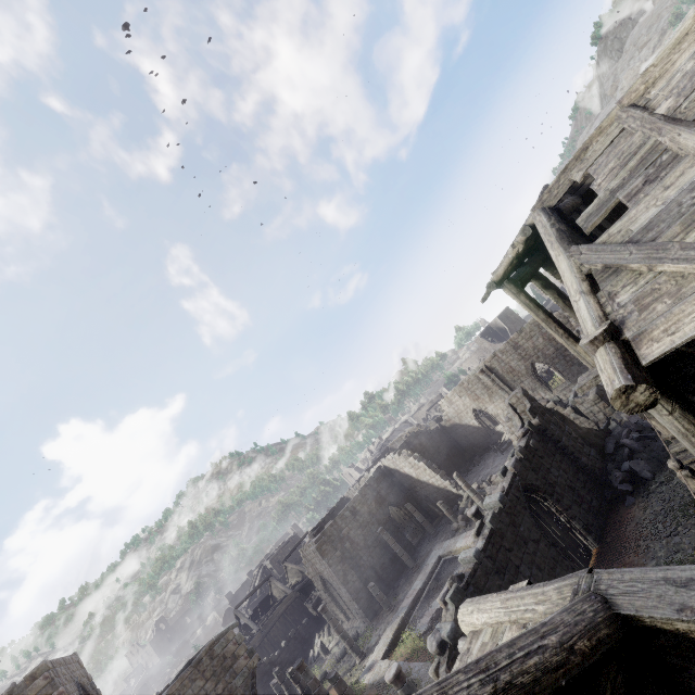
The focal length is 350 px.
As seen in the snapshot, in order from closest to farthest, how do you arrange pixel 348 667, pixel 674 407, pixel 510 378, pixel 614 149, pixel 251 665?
pixel 674 407 → pixel 614 149 → pixel 251 665 → pixel 348 667 → pixel 510 378

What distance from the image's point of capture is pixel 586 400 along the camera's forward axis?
1972cm

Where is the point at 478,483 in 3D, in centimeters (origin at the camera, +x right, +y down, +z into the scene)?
(1073, 1118, 2850)

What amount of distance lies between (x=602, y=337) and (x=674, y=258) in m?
1.35

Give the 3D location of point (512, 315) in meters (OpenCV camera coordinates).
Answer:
(28.94, -5.63, 61.12)

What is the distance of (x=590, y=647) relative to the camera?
8.00 feet

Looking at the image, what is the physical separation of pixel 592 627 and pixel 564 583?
31.0 inches

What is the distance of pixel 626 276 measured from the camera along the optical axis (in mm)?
5648

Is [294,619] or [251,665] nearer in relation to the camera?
[251,665]

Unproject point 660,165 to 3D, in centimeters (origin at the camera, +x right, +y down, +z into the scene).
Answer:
(544, -316, 604)

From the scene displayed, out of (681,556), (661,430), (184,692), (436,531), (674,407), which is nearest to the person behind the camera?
(674,407)

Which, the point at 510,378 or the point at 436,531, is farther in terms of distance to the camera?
the point at 510,378

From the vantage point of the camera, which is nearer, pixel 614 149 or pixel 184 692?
pixel 614 149

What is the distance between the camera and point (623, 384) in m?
4.68

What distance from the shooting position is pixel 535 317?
10.6m

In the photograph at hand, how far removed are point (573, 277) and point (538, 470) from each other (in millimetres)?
10784

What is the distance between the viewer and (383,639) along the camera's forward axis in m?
21.2

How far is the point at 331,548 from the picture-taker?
90.7 feet

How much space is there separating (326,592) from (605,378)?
32808 millimetres

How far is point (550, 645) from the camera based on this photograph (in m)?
2.44

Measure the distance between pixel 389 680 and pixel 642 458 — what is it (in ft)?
44.0

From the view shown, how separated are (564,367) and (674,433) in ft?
90.5

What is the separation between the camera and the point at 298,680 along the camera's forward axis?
20.2 metres
